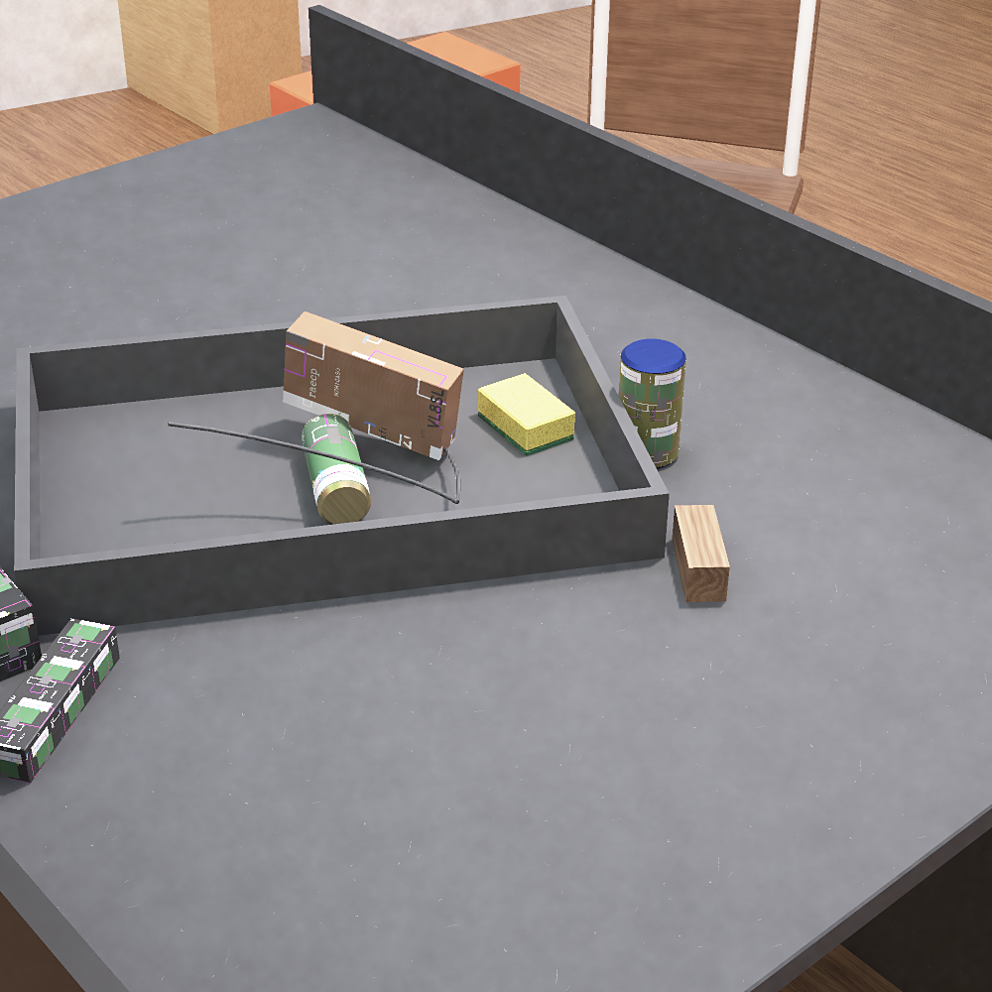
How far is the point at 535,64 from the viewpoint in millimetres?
5106

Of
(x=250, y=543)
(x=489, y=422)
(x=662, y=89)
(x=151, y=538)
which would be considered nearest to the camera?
(x=250, y=543)

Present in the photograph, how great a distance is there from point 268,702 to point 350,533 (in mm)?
179

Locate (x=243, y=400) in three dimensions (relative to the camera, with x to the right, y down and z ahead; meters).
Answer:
(-0.275, -0.104, 1.946)

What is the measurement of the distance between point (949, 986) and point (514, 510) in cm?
104.8

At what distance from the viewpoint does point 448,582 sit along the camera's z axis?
1.680 metres

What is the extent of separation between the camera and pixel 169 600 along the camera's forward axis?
5.324 feet

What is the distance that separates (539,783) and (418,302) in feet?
2.735

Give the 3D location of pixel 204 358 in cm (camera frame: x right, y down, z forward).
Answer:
(-31.5, -14.9, 193.0)

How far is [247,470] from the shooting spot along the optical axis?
1.832 meters

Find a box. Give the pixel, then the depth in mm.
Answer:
[372, 384], 1797 mm

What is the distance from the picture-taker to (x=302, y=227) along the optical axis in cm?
230.3

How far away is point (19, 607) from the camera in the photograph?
5.049ft

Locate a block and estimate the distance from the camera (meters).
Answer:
[700, 554], 1.656 meters

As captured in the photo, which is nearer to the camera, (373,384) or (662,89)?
(373,384)

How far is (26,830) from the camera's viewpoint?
141.3cm

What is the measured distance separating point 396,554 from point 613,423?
288 mm

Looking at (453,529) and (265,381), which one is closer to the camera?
(453,529)

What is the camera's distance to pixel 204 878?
1.372 meters
